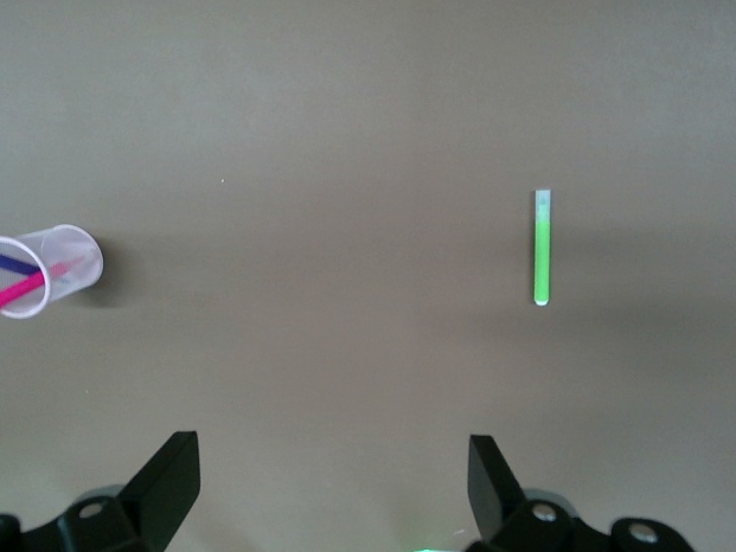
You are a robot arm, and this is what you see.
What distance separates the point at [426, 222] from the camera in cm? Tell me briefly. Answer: The camera sees the point at [426, 222] at a depth of 52.5cm.
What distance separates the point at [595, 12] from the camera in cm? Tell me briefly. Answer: The camera sees the point at [595, 12] at a depth of 45.2cm.
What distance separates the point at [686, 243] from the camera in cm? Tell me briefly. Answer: The camera sees the point at [686, 243] at a depth of 50.1cm.
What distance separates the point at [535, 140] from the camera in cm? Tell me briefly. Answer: The camera sees the point at [535, 140] at a depth of 48.9cm.
